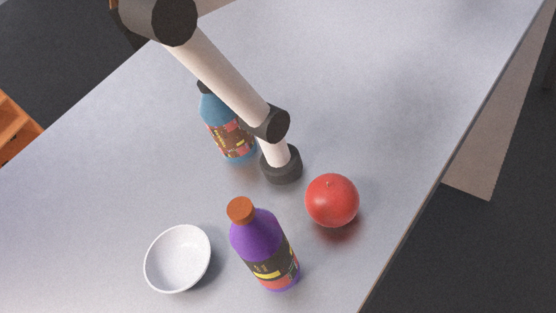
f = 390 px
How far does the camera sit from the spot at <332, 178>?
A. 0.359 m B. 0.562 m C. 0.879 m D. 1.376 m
B
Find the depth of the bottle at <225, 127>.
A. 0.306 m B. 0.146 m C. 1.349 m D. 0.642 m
D
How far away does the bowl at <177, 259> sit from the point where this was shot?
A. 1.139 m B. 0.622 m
B
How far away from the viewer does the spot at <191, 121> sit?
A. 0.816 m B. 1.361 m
A
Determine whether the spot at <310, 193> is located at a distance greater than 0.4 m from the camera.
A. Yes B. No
A
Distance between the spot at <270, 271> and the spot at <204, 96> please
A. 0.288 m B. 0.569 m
A
